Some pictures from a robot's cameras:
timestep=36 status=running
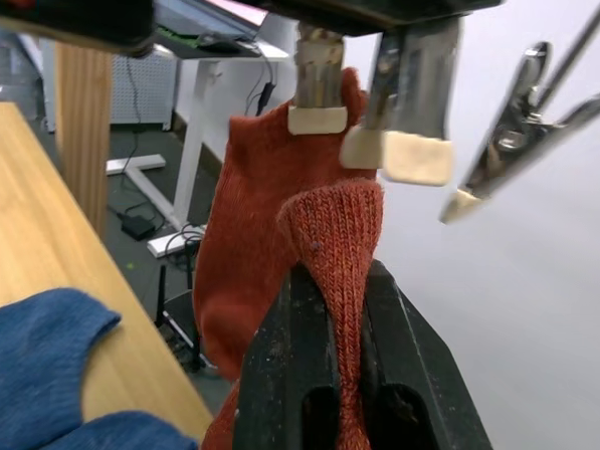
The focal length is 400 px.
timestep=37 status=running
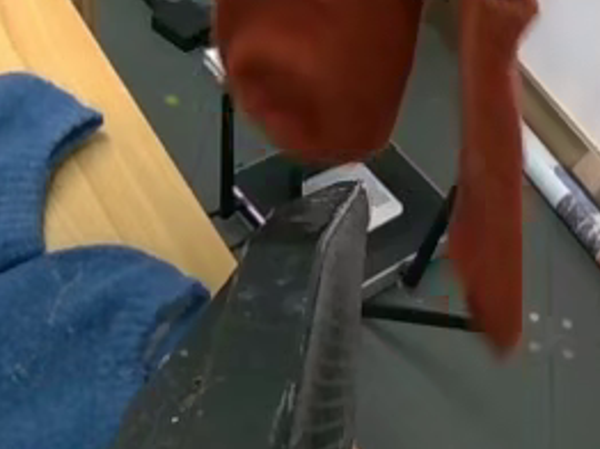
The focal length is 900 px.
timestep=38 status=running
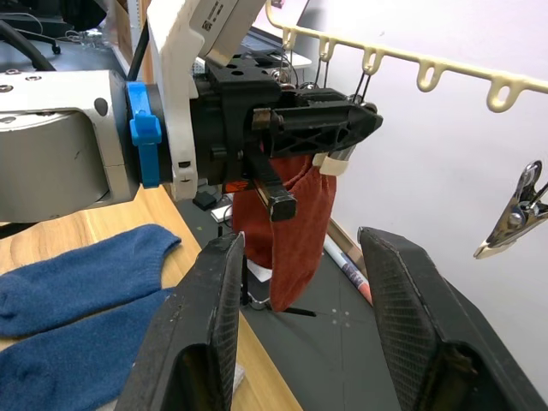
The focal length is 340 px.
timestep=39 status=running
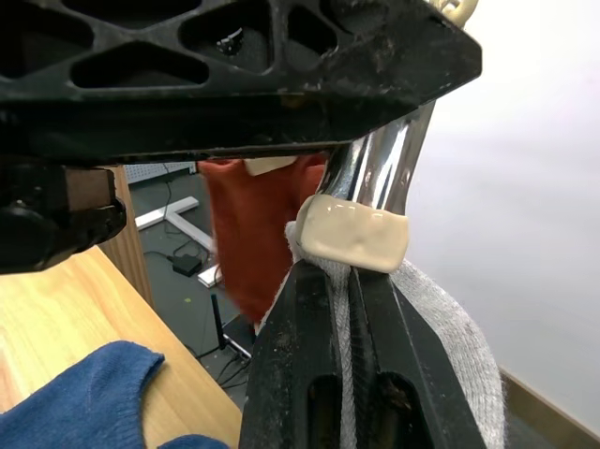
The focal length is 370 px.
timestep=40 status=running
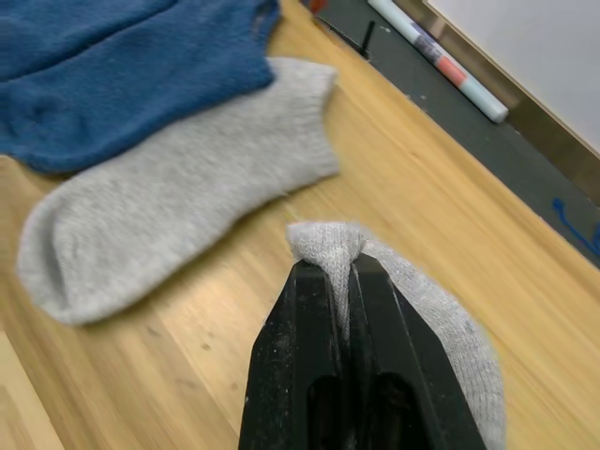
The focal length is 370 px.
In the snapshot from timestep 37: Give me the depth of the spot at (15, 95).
38.4 cm

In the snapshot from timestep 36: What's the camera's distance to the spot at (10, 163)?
37.6 cm

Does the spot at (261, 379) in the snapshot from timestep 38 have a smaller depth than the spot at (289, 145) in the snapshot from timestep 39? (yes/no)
No

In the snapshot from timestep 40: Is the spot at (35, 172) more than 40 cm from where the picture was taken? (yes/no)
No

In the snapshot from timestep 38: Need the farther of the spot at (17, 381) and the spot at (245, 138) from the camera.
The spot at (17, 381)

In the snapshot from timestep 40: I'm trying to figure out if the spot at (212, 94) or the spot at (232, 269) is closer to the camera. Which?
The spot at (232, 269)

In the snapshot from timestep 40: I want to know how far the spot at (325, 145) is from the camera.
21.6 cm

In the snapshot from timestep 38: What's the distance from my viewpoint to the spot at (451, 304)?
6.4 cm

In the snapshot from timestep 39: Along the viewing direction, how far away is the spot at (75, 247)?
7.8 cm

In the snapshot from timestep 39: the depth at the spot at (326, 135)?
6.8 cm

